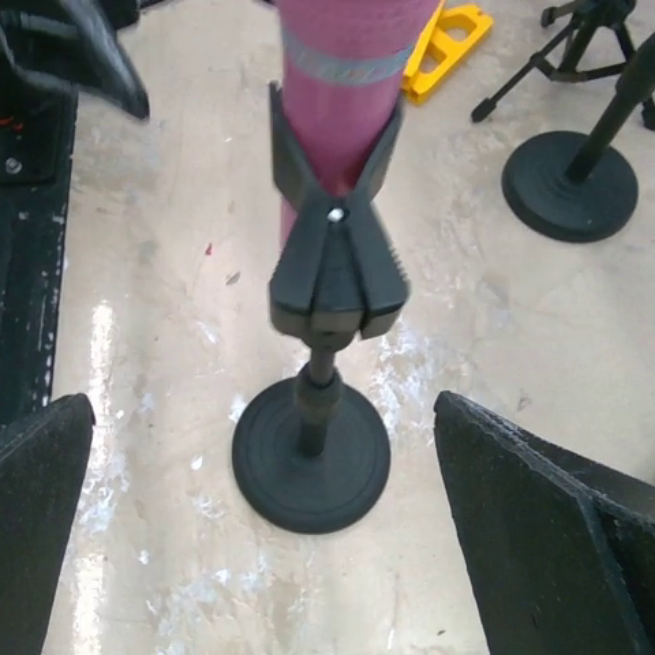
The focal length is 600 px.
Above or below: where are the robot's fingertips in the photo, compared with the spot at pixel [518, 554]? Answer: Above.
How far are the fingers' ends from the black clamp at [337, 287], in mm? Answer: 48 mm.
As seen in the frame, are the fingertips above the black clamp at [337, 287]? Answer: No.
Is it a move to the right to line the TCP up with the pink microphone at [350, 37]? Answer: Yes.
